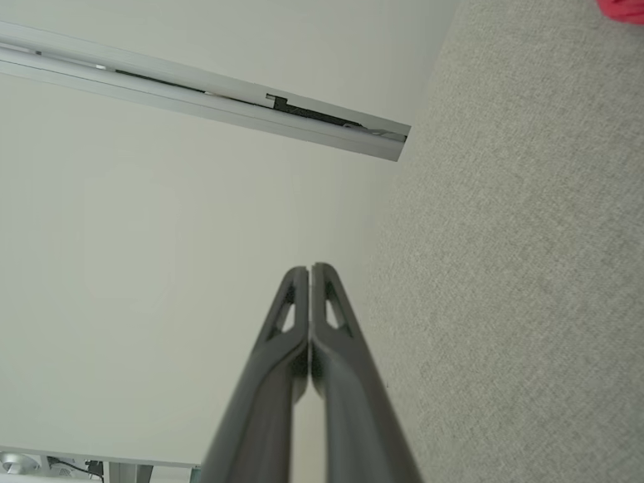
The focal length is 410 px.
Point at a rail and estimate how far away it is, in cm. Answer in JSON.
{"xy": [108, 75], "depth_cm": 62.8}
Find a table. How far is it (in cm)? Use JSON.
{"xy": [606, 283], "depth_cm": 14.9}
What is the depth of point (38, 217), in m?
0.719
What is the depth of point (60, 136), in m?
0.661
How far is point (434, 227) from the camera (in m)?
0.279
